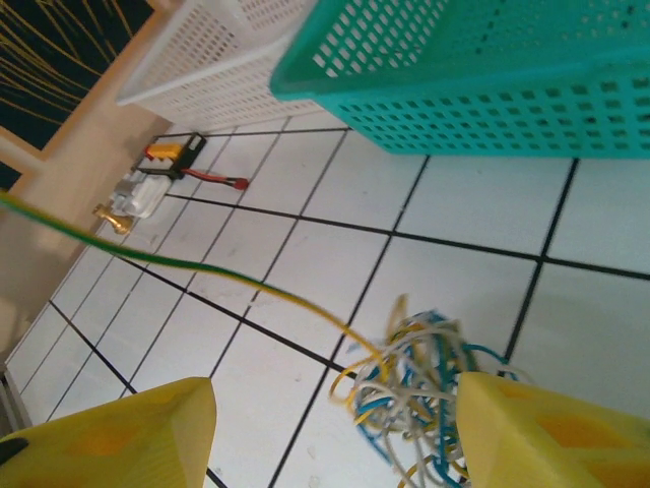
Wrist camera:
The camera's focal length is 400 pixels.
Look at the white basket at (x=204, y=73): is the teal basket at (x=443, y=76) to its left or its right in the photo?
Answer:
right
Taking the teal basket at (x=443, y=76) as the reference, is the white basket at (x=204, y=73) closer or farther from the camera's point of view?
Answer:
farther
